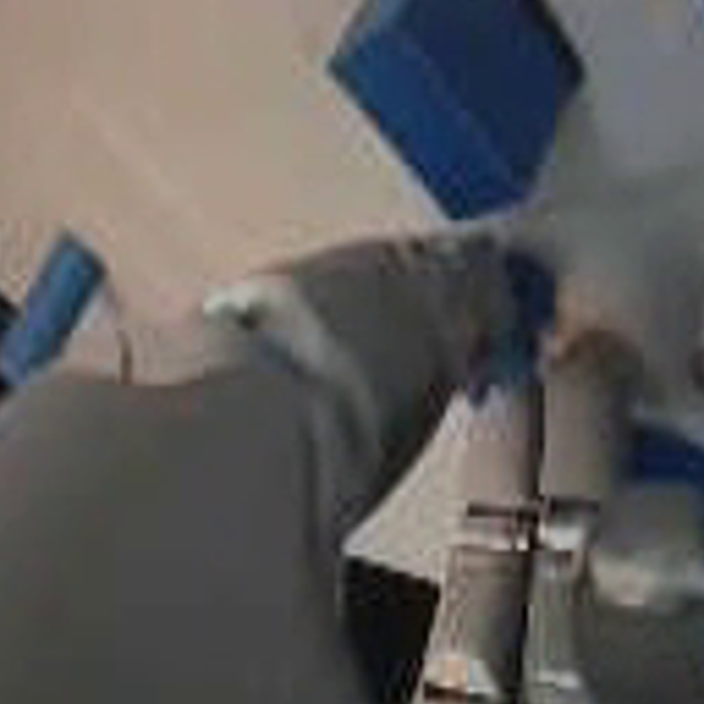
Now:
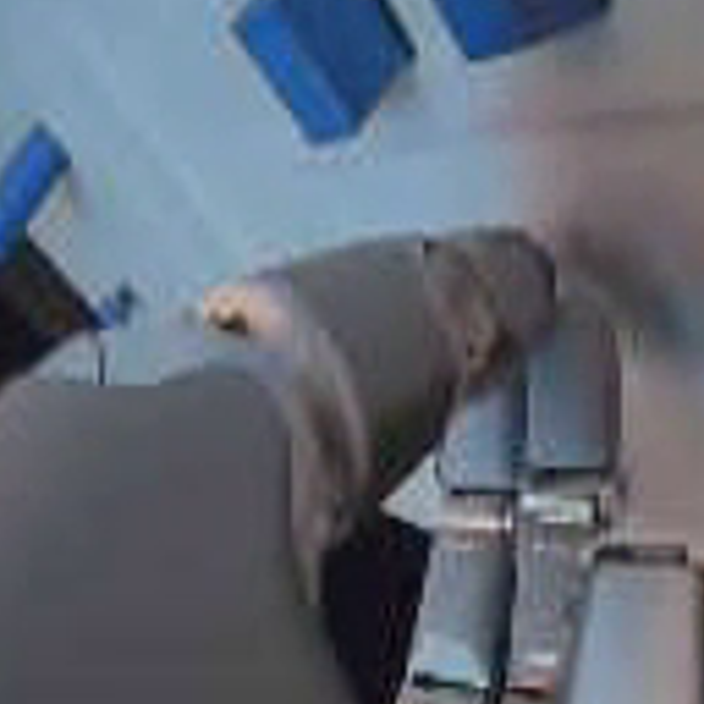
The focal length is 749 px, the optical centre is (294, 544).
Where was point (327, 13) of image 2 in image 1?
[466, 31]
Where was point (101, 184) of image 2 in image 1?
[149, 291]
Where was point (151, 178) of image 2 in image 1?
[205, 277]
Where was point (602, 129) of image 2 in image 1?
out of view
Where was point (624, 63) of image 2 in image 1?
out of view
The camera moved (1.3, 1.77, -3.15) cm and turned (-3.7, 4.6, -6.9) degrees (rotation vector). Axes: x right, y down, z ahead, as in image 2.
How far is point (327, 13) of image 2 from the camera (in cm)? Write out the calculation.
Match in image 1: (466, 31)
Lens distortion: too large to triangulate
Depth by eye ≈ 9.6 cm
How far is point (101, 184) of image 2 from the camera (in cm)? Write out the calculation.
Match in image 1: (149, 291)
Lens distortion: too large to triangulate
Depth by eye ≈ 23.9 cm
